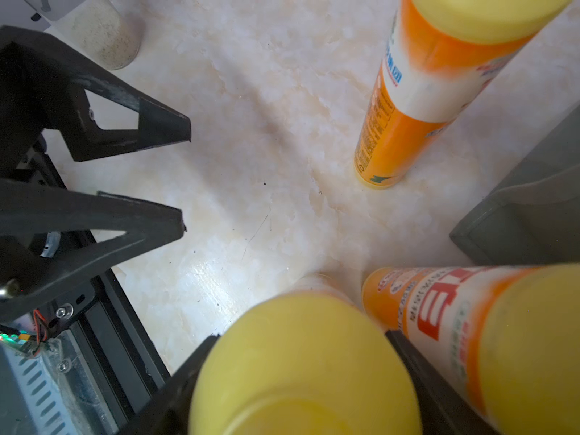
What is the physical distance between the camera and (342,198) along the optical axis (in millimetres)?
261

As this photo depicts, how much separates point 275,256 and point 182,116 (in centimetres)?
15.3

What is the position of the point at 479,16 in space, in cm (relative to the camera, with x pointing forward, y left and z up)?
(7.2, -6.0, 5.9)

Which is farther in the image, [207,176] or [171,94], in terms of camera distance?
[171,94]

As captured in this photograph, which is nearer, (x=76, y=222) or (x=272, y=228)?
(x=76, y=222)

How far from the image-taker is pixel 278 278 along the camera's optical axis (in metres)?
0.258

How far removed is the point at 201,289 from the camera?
268 mm

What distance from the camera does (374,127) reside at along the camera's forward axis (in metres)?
0.159

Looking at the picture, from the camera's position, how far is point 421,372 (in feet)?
0.231

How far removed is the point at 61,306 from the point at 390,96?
0.359 meters

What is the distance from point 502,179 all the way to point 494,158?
0.90 inches

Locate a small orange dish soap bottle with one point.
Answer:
[303,360]

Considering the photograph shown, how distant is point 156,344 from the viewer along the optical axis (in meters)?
0.266

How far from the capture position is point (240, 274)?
264mm

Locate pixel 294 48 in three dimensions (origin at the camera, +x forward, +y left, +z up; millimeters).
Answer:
(299, -6, 198)

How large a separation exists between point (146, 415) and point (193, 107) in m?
0.309

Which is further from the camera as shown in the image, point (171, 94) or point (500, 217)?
point (171, 94)

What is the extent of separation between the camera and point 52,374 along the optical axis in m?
0.273
